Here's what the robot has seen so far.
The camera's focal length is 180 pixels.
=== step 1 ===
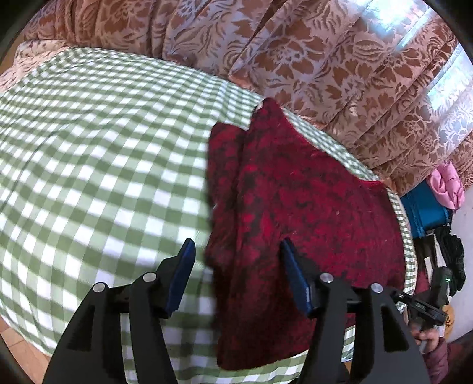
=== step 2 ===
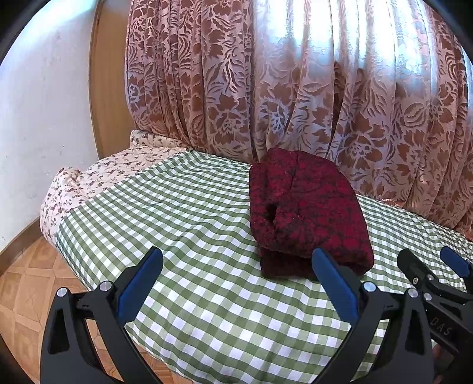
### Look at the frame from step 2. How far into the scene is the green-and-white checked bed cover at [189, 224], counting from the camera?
Around 36.9 cm.

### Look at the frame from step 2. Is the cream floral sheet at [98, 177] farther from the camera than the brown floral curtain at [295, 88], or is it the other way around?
The cream floral sheet, I'd say.

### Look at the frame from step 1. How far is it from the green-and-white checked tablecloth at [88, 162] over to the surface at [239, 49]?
About 41.3 cm, straight-line.

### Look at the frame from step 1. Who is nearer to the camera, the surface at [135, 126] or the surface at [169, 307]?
The surface at [169, 307] is nearer.

